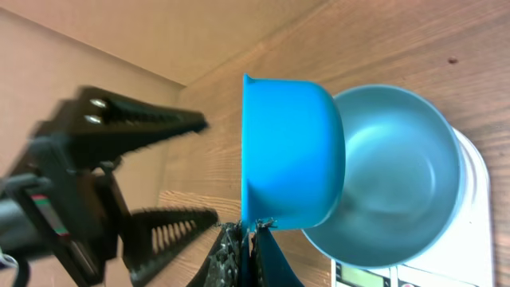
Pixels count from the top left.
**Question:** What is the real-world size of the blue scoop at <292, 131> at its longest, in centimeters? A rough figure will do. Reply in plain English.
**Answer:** The physical length of the blue scoop at <292, 131> comes to roughly 6 cm.

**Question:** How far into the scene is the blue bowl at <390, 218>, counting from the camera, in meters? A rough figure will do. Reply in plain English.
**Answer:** The z-distance from the camera to the blue bowl at <390, 218> is 0.26 m.

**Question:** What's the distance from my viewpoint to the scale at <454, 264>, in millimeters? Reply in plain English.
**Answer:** The estimated depth of the scale at <454, 264> from the camera is 228 mm.

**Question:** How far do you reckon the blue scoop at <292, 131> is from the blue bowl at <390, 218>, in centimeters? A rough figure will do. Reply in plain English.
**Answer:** Straight-line distance, the blue scoop at <292, 131> to the blue bowl at <390, 218>: 22 cm.

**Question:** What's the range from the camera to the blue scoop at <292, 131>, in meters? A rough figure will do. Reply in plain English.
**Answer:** From where the picture was taken, the blue scoop at <292, 131> is about 0.10 m away.

